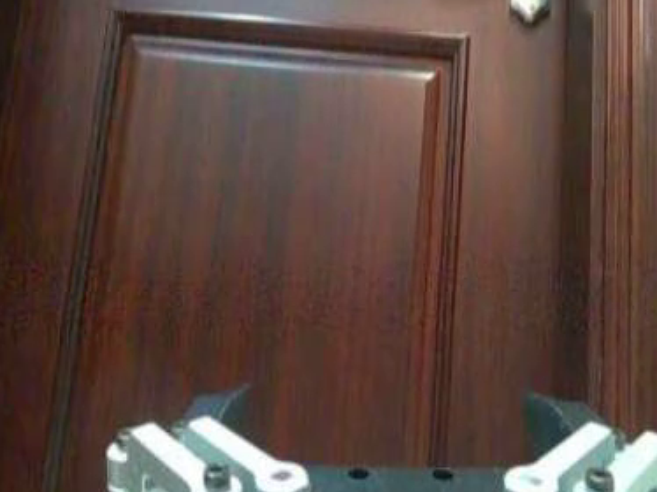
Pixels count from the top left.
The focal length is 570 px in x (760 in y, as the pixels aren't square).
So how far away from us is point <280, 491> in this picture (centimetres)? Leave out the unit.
13.4

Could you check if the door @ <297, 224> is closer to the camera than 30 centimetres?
Nope.

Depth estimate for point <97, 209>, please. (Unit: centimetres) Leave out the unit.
67.4

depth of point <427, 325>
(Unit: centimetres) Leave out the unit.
61.6

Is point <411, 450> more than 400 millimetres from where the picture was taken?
Yep.

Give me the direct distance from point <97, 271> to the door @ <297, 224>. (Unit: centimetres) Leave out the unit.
23.2

